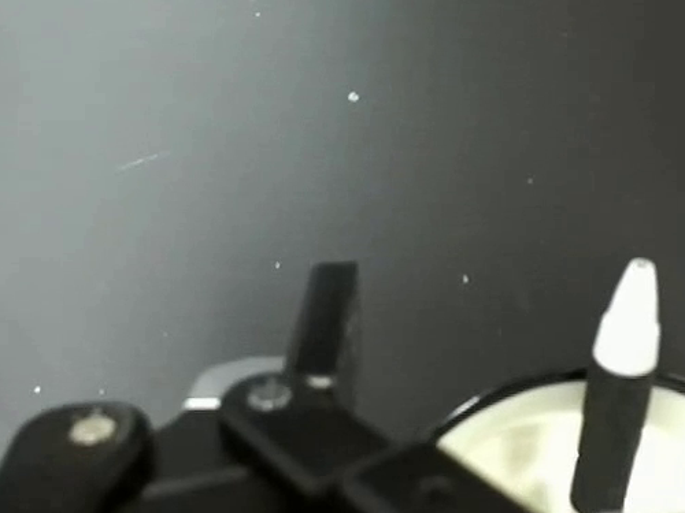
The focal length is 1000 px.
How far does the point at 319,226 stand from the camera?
0.892 feet

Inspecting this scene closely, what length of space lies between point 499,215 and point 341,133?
0.161 ft

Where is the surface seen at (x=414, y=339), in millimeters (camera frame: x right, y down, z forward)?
(19, 22, 266)

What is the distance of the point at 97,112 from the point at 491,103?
10.8 cm

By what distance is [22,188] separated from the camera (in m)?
0.272

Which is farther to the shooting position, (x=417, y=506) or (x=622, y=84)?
(x=622, y=84)

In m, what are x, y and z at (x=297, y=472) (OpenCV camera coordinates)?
(-0.004, 0.021, 0.103)

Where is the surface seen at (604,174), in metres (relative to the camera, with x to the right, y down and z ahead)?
(0.074, -0.023, 0.277)

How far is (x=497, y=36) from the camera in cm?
28.4

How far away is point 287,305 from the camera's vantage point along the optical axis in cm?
26.7

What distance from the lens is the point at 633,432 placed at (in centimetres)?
17.3

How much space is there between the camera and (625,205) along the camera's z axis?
27.5 centimetres

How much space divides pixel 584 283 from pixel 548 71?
0.062 m

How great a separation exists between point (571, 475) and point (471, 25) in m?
0.150

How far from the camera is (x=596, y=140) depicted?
0.279 meters

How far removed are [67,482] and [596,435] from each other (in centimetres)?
10.1

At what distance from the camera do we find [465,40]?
28.3cm

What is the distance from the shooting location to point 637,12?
28.7cm

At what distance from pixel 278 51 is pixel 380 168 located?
0.044 metres

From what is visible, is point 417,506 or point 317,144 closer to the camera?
point 417,506

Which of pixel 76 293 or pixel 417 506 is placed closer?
pixel 417 506
